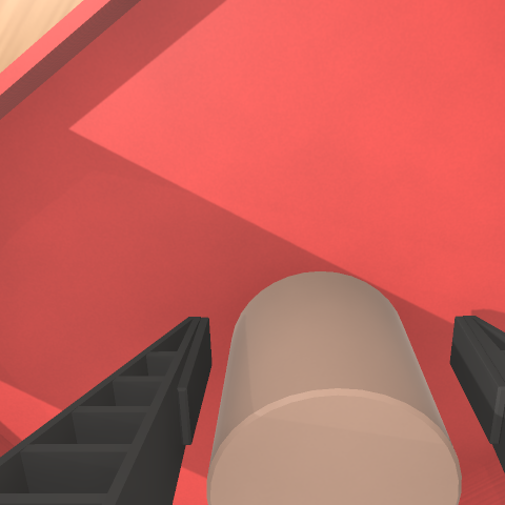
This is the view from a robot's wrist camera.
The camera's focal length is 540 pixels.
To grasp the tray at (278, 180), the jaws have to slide left.
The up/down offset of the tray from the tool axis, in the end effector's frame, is 0.04 m up.
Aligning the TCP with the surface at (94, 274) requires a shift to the left.
